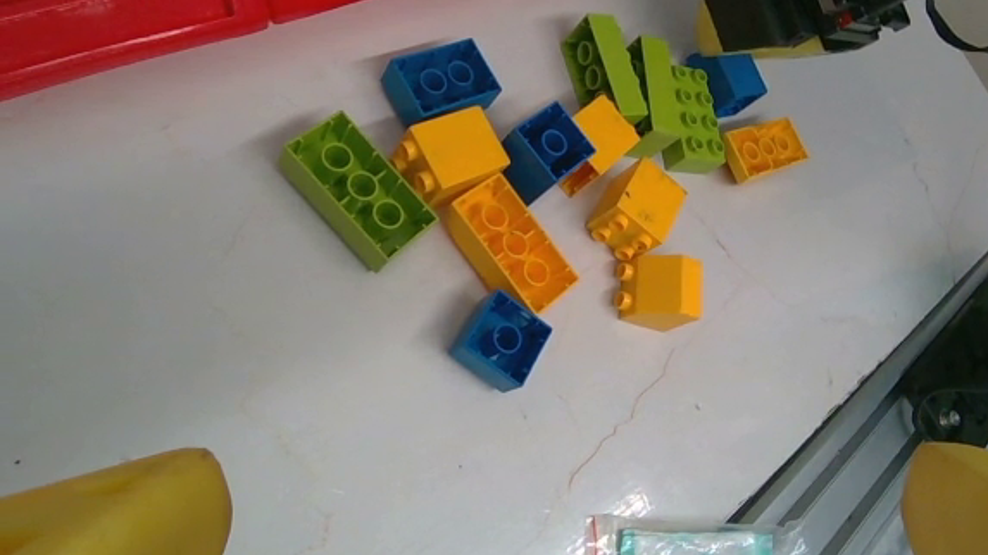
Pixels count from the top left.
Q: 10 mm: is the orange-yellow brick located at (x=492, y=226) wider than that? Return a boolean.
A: True
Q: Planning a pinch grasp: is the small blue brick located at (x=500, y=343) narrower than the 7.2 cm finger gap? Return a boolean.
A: True
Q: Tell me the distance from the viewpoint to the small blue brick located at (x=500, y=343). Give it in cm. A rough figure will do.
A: 30 cm.
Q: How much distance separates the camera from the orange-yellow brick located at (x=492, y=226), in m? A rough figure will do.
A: 0.31 m.
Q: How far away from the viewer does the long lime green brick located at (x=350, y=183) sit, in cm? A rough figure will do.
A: 29 cm.
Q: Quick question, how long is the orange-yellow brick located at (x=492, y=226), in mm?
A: 64 mm.
